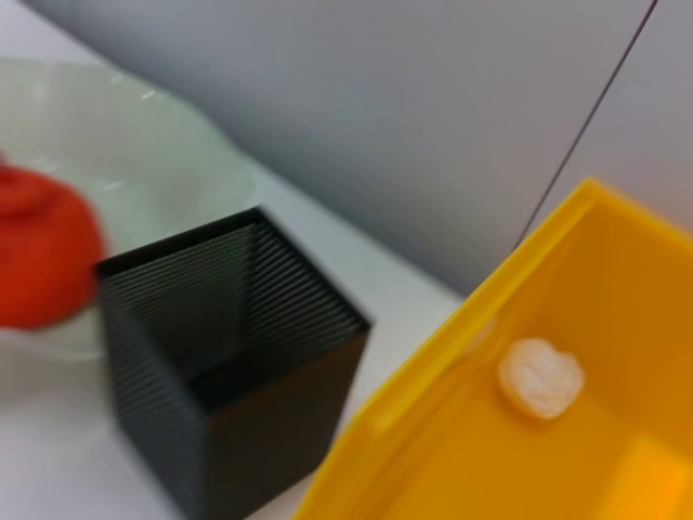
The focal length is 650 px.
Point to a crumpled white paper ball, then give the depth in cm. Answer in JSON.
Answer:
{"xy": [540, 375], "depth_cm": 34.4}

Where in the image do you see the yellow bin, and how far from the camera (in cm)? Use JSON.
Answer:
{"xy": [455, 434], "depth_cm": 32.8}

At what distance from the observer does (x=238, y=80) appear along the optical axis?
1.515 ft

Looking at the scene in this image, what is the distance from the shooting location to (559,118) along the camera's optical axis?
345 mm

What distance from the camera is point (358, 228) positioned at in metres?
0.461

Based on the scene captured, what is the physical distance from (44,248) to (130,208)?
88 mm

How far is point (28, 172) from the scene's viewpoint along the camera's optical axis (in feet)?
0.957

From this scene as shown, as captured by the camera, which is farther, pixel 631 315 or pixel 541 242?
pixel 631 315

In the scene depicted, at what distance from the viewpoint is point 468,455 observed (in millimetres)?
322

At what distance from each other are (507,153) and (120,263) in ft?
0.755

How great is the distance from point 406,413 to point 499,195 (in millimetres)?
213

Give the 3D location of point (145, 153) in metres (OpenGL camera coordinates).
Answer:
(-0.121, 0.063, -0.382)

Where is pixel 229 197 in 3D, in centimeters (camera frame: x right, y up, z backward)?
(-6.8, 3.5, -35.7)

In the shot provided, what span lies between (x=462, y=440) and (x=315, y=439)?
0.089 m

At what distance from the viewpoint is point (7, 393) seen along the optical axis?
29.2 centimetres

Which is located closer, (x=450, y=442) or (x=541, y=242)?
(x=541, y=242)

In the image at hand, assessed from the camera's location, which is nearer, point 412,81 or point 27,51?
point 412,81

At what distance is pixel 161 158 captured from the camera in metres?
0.379

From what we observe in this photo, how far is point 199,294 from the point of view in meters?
0.266
